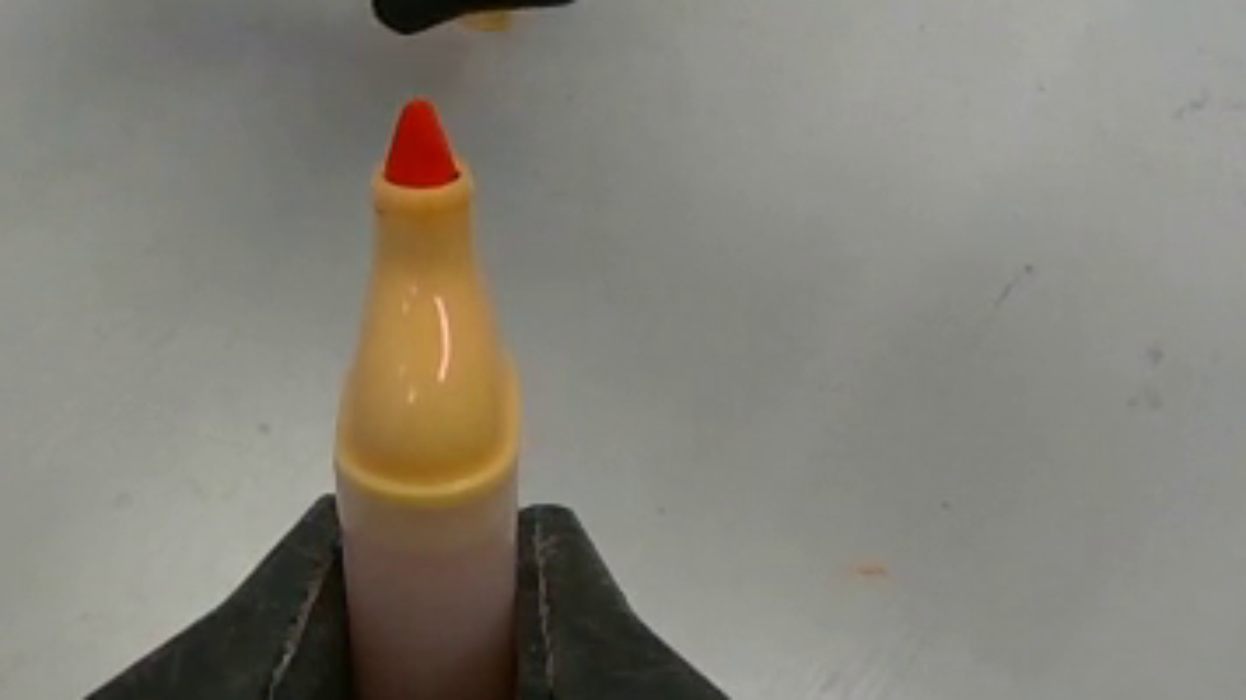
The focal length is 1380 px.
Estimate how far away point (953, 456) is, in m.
0.404
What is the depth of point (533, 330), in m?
0.392
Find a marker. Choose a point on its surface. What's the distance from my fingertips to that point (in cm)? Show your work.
Where the fingertips would meet: at (449, 535), depth ≈ 14.9 cm
Marker: at (428, 411), depth ≈ 10.0 cm
Ahead = object depth - fingertip depth = 10.0 - 14.9 = -4.9 cm
Right of the fingertips ≈ 0.0 cm
Down from the fingertips ≈ -1.4 cm
Total distance = sqrt(ahead^2 + right^2 + down^2) = sqrt((-4.9)^2 + 0.0^2 + (-1.4)^2) = 5.1 cm
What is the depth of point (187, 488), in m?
0.354
